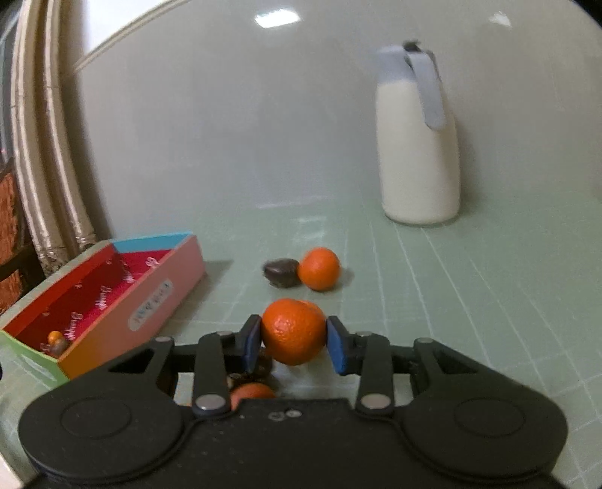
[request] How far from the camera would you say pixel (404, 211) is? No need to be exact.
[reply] ~37 cm
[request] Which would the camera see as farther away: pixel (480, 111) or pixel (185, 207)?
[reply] Pixel (185, 207)
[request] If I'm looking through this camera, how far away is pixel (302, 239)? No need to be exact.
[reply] ~40 cm
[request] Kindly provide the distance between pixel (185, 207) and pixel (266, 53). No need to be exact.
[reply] ~37 cm
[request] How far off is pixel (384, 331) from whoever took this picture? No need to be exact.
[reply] ~20 cm
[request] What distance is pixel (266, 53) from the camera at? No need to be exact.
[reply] ~42 cm
